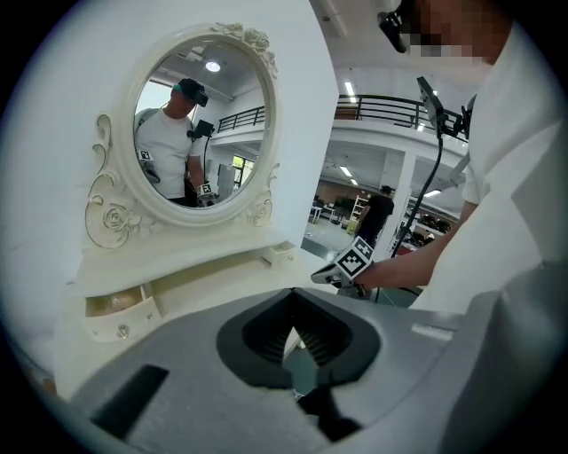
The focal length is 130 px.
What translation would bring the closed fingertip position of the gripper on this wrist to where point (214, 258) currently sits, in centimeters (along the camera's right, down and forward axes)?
(-21.4, 4.1, 24.3)

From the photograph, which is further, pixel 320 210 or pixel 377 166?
pixel 320 210

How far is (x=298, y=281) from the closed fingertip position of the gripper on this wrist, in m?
0.410

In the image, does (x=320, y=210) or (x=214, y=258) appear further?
(x=320, y=210)

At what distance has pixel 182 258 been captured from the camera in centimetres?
29.2

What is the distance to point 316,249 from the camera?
3013 millimetres

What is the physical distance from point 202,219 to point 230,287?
0.229 metres

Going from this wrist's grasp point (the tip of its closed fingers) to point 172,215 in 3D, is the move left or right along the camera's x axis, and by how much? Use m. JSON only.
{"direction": "left", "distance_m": 0.322}

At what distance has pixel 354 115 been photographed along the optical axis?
243.2cm

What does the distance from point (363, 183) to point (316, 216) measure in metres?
2.150

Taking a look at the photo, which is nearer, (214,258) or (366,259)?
(366,259)

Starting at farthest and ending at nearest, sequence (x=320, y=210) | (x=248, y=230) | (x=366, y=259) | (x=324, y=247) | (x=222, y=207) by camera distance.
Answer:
(x=320, y=210)
(x=324, y=247)
(x=248, y=230)
(x=222, y=207)
(x=366, y=259)

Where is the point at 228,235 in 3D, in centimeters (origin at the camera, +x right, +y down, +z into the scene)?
(-22.3, 3.8, 49.5)

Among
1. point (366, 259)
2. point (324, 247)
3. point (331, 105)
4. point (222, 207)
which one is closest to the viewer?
point (366, 259)

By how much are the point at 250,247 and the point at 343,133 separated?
3.367 metres

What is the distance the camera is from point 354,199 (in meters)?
4.551

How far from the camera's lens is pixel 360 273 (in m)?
0.296

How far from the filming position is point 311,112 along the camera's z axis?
2.182 feet

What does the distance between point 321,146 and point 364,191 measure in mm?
4319

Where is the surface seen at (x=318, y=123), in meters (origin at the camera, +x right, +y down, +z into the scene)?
(0.220, -0.699, 0.773)

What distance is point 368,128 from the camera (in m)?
2.171

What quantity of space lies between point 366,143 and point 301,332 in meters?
3.354

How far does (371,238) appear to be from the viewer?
2288mm

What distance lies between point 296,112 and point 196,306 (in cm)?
88.3

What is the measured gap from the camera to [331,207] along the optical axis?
504.2 cm

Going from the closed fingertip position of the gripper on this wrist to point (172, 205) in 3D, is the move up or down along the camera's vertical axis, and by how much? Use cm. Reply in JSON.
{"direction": "up", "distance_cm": 11.0}

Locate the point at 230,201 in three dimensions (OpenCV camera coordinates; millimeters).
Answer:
(-201, -87, 460)
